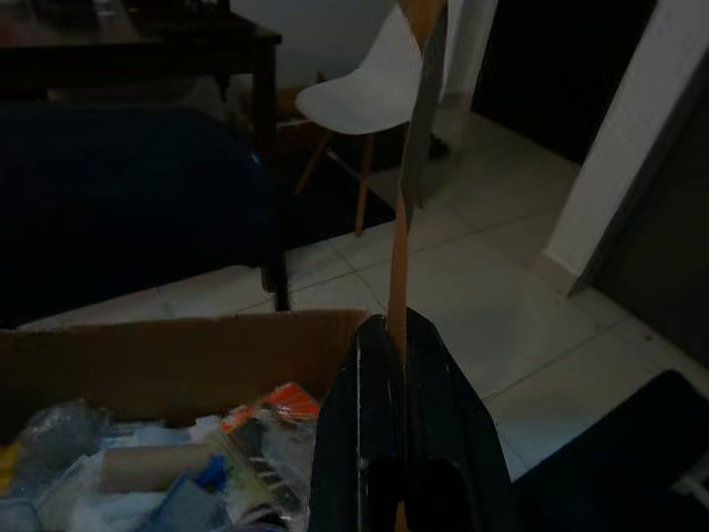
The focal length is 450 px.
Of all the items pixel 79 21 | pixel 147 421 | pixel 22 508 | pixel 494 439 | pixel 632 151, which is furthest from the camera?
pixel 632 151

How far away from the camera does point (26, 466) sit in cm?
43.1

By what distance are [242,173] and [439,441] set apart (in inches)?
19.47

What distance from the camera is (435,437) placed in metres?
0.068

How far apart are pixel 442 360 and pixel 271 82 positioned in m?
0.980

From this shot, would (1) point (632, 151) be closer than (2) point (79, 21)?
No

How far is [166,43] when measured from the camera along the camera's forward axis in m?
0.825

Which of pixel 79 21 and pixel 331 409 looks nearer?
pixel 331 409

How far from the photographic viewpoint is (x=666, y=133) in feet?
3.560

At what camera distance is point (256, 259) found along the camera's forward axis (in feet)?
1.803

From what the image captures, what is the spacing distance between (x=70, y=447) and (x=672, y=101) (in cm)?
129.0

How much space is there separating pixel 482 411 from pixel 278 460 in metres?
0.376

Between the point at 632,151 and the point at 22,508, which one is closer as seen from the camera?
the point at 22,508

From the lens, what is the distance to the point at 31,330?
17.02 inches

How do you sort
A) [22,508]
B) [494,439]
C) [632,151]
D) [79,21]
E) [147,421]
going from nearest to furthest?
[494,439] < [22,508] < [147,421] < [79,21] < [632,151]

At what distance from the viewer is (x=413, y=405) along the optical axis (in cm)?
7.4

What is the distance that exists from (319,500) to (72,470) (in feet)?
1.587

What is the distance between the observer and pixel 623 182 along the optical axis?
1.168 m

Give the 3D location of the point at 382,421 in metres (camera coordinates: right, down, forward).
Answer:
(0.004, 0.025, 0.069)

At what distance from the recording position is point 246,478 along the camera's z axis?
424 mm

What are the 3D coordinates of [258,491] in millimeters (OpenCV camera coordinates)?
(-88, 214, 415)

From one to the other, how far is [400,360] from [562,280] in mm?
1420

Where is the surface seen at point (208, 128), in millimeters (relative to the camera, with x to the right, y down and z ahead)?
(-164, -147, 509)
